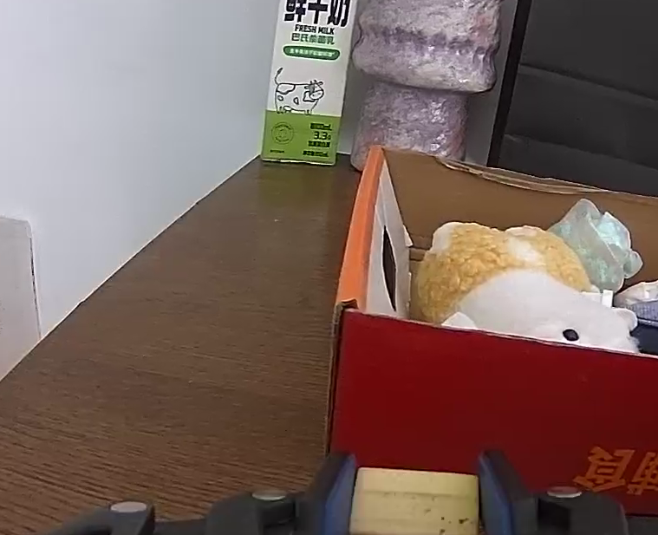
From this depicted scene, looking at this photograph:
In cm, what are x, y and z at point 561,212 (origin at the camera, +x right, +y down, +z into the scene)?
(14.7, -3.6, 39.4)

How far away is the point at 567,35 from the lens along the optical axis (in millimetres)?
515

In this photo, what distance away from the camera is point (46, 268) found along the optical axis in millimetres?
845

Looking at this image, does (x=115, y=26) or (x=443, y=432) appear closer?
(x=443, y=432)

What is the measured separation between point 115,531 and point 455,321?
211mm

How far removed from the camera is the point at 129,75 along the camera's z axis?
28.37 inches

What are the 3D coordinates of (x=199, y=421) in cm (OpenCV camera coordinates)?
(-5.2, 6.0, 24.8)

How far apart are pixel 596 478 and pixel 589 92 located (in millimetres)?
421

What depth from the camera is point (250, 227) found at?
453 mm

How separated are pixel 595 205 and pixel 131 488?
0.301 metres

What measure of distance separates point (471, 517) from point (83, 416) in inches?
6.92

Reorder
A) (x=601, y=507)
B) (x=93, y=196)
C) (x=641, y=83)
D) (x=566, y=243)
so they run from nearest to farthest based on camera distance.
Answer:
(x=601, y=507), (x=566, y=243), (x=641, y=83), (x=93, y=196)

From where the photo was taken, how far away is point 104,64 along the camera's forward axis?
72.2 cm

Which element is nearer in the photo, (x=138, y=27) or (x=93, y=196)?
(x=138, y=27)

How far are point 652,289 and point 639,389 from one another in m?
0.201

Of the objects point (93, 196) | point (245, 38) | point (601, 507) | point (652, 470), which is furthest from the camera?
point (93, 196)

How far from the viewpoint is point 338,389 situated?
0.650ft

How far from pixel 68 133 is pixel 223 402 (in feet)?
2.035

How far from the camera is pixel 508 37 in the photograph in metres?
0.591

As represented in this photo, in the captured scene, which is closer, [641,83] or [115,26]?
[641,83]

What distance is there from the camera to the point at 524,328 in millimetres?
250

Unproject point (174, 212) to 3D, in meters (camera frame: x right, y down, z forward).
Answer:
(-0.189, -0.068, 0.774)

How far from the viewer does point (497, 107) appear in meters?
0.610
